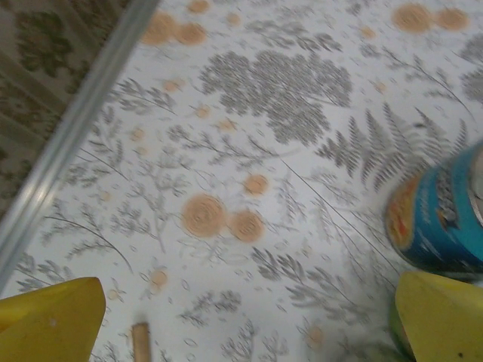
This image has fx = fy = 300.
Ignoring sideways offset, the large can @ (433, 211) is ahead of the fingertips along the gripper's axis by 0.091 meters.
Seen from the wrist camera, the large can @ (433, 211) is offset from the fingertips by 0.119 meters right.
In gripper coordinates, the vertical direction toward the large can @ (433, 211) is down.
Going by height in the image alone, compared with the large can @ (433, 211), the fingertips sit lower.
